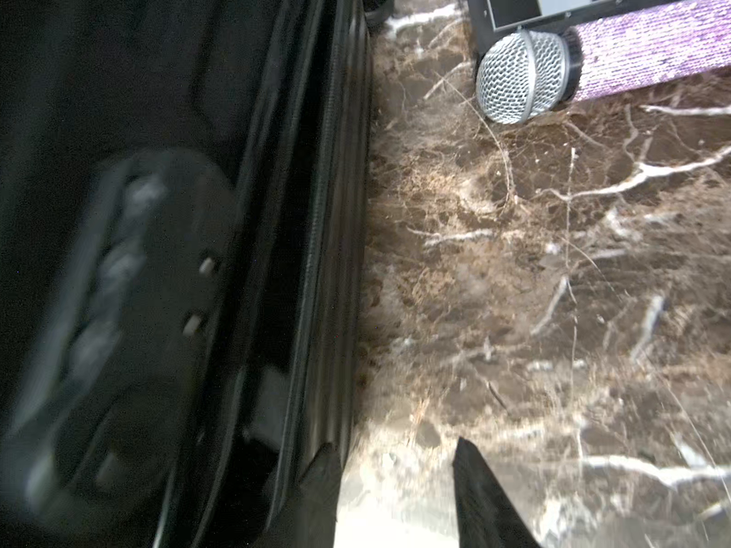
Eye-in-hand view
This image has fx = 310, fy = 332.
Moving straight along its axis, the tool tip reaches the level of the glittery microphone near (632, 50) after 163 millimeters.
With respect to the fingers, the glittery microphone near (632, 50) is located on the right.
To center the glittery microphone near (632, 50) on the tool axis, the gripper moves 144 millimeters right and 121 millimeters up.
